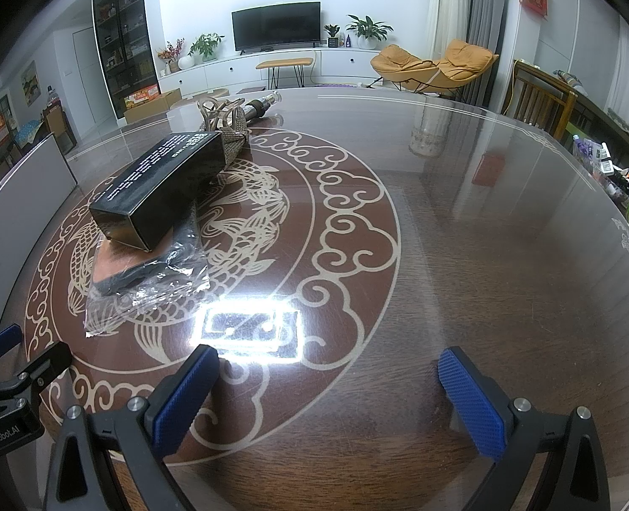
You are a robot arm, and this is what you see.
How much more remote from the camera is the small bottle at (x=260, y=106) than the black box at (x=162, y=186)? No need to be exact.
13 centimetres
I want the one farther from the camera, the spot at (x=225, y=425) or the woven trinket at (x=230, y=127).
the woven trinket at (x=230, y=127)
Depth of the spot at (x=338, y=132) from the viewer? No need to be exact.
23 centimetres
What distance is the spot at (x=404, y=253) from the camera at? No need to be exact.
13 centimetres
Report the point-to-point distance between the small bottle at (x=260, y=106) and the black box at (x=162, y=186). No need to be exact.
19 centimetres
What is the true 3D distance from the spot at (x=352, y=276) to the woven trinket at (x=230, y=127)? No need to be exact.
16 centimetres
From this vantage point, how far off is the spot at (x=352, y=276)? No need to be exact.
12 centimetres
